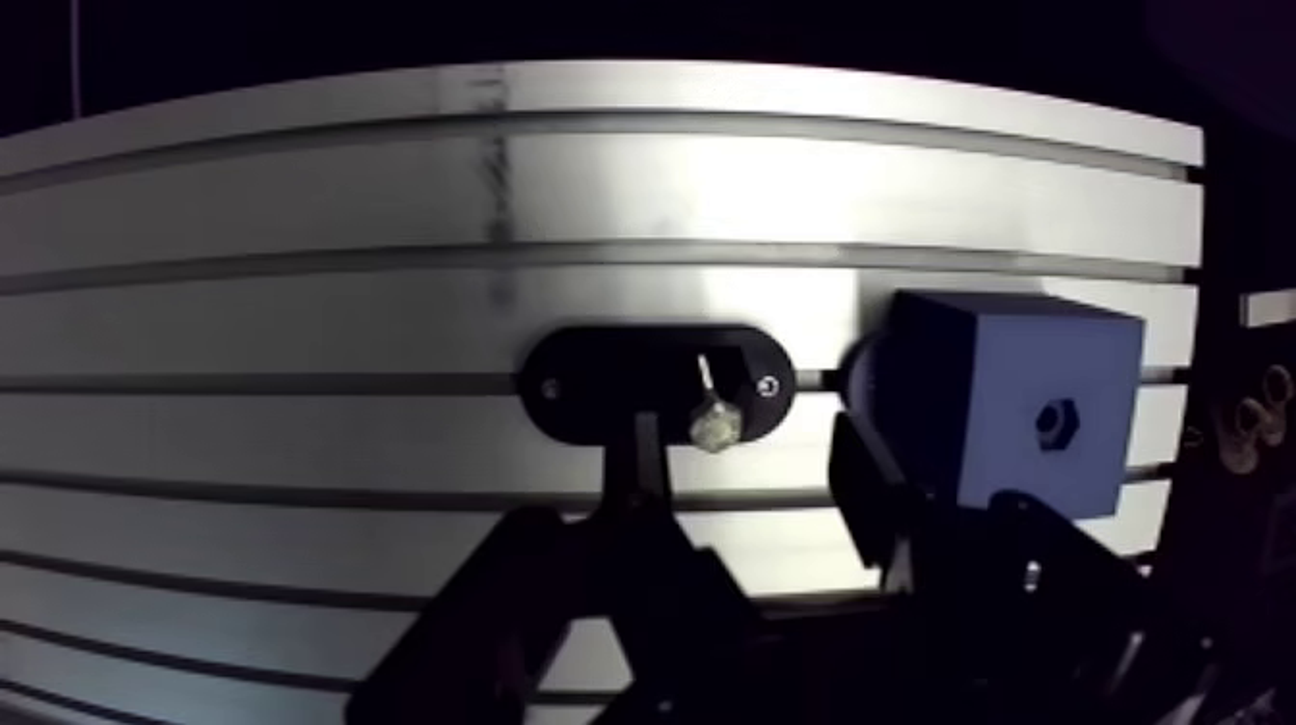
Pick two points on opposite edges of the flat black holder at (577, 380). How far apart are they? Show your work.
Real size: about 10.6 cm
Edge pixels: (515, 385), (797, 385)
Apparent size = 797 - 515 = 282 px
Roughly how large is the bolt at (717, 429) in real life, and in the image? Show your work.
Real size: about 1.7 cm
Edge pixels: (705, 450), (732, 405)
Apparent size = sqrt((732 - 705)^2 + (450 - 405)^2) = 52 px
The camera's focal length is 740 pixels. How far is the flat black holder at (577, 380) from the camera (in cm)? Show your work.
Depth = focal length * real size / apparent size = 740 * 10.6 / 282 = 27.8 cm
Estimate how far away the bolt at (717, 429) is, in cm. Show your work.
Depth = focal length * real size / apparent size = 740 * 1.7 / 52 = 24.2 cm
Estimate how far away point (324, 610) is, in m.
0.31
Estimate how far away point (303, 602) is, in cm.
30.9
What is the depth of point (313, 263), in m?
0.28
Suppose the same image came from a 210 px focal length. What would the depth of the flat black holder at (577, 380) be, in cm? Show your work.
Depth = focal length * real size / apparent size = 210 * 10.6 / 282 = 7.9 cm
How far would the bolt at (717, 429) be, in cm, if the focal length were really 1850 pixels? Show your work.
Depth = focal length * real size / apparent size = 1850 * 1.7 / 52 = 60.5 cm
